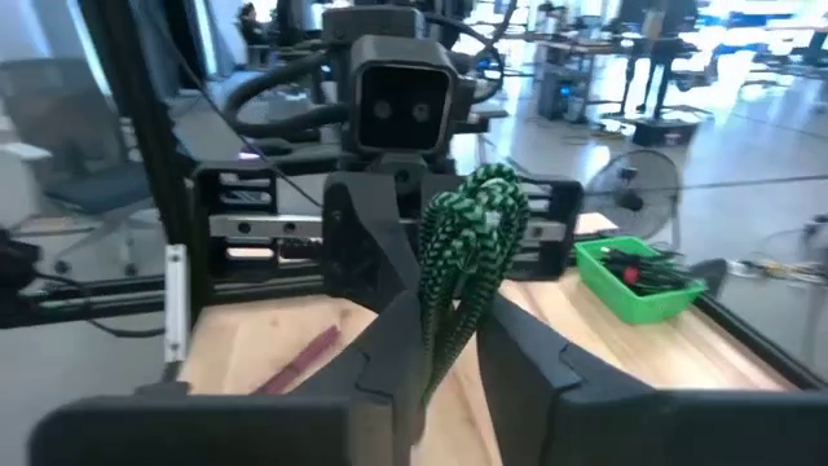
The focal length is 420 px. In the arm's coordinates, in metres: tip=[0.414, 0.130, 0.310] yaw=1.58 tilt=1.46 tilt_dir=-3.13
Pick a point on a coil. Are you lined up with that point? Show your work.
Coil: at (441, 308)
Going straight down, the gripper lands at: (451, 308)
Gap right in the picture ~ -0.004 m
Gap up in the picture ~ -0.009 m
Picture right, in the arm's axes = (cos(yaw), sin(yaw)) = (cos(1.58), sin(1.58)) = (-0.009, 1.000)
Picture up, in the arm's axes = (-sin(yaw), cos(yaw)) = (-1.000, -0.009)
Move = gap right * picture right + gap up * picture up = -0.004 * (-0.009, 1.000) + (-0.009) * (-1.000, -0.009) = (0.009, -0.004) m
Target = tip + move = (0.414, 0.130) + (0.009, -0.004) = (0.423, 0.126) m
Distance to move = sqrt(0.009**2 + (-0.004)**2) = 0.010 m
Lined up (within 0.02 m)? 0.010 < 0.02, so yes
